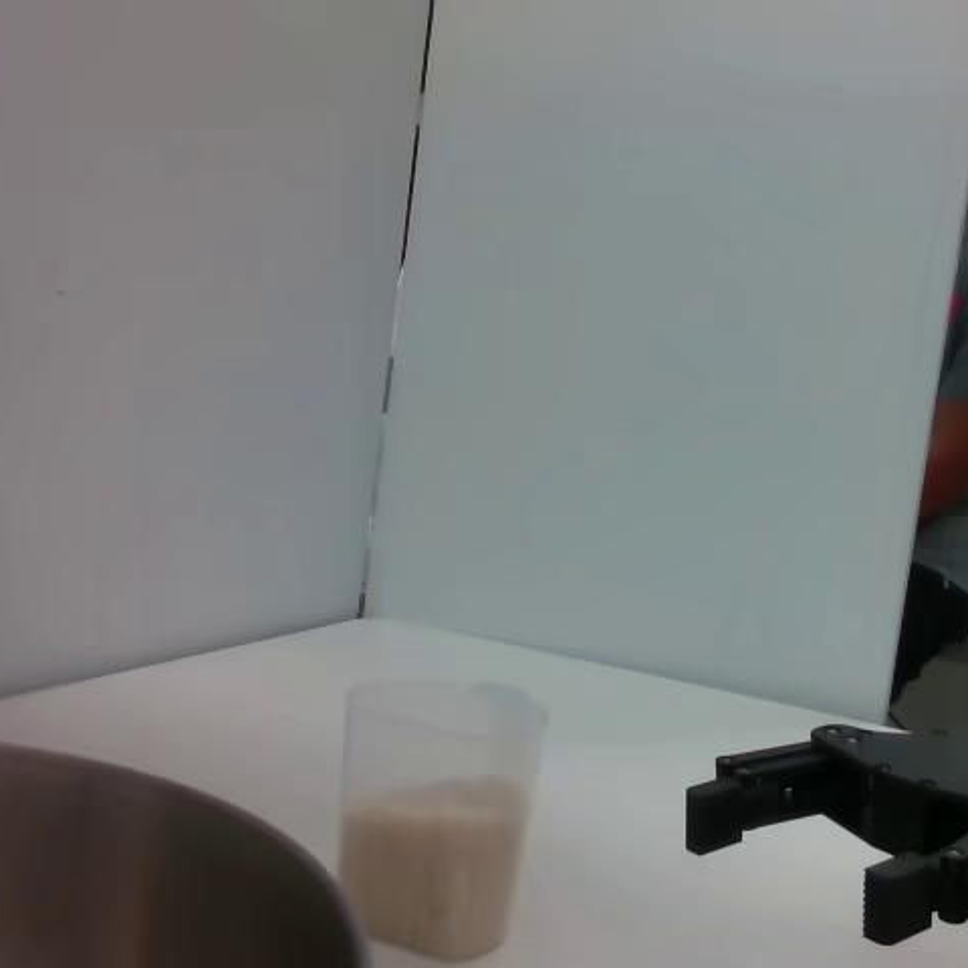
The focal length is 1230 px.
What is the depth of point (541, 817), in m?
0.524
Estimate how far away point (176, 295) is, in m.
0.698
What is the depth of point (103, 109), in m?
0.629
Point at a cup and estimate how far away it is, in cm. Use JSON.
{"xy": [438, 755], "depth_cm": 37.4}
